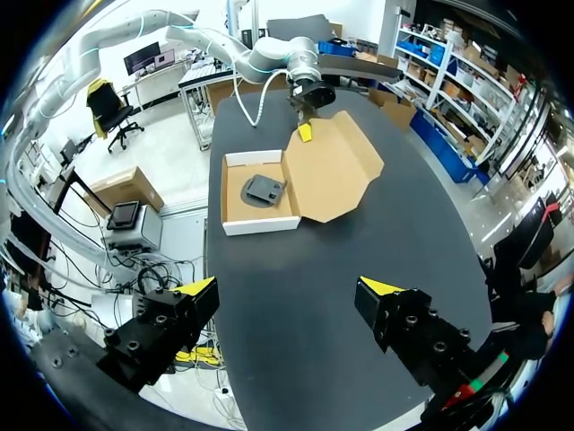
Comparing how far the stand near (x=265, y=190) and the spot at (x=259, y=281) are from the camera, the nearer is the spot at (x=259, y=281).
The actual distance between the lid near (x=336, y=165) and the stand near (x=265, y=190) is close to 0.161 m.
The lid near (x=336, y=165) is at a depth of 0.351 m.
